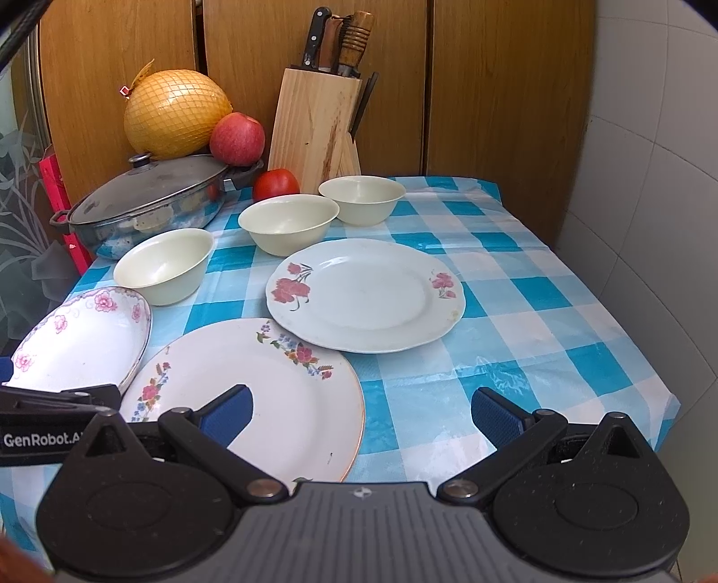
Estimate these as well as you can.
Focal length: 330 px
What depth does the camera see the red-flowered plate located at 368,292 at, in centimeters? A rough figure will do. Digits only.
31
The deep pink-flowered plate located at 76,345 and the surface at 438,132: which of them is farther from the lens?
surface at 438,132
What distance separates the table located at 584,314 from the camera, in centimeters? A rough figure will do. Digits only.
30
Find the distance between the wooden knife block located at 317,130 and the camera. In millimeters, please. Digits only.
436
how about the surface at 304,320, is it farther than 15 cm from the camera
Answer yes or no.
Yes
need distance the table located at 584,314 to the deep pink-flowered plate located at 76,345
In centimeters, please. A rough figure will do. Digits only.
52
